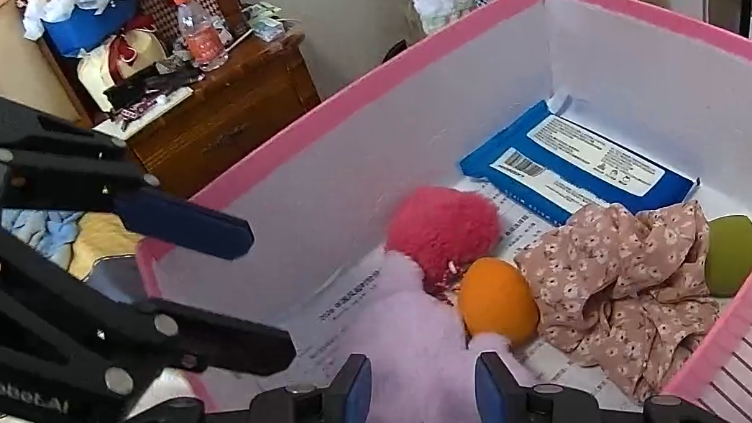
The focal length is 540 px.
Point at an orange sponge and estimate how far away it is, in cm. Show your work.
Pixel: (497, 301)
Opposite edges: (491, 331), (510, 263)
Apparent size = sqrt((510 - 491)^2 + (331 - 263)^2) = 71 px
Real size: about 3.5 cm
Depth = focal length * real size / apparent size = 540 * 3.5 / 71 = 26.6 cm
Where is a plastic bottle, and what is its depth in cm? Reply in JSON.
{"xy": [202, 38], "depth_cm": 91.9}
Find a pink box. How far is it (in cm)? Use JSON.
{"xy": [717, 106], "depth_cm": 25.5}
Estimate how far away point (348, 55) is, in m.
1.465
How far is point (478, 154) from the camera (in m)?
0.343
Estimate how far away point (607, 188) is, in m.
0.303
